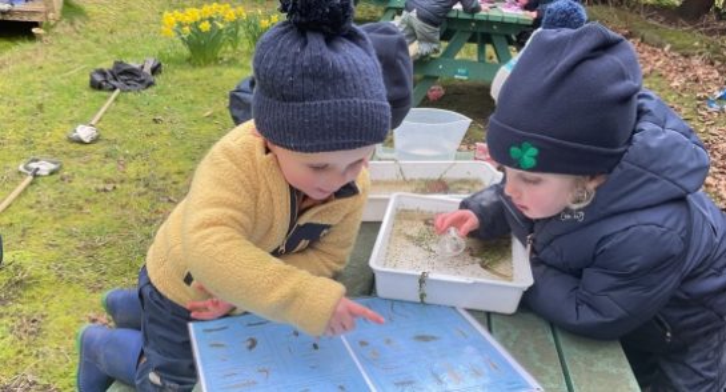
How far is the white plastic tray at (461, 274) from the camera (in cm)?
156.2
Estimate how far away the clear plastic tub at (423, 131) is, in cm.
261.7
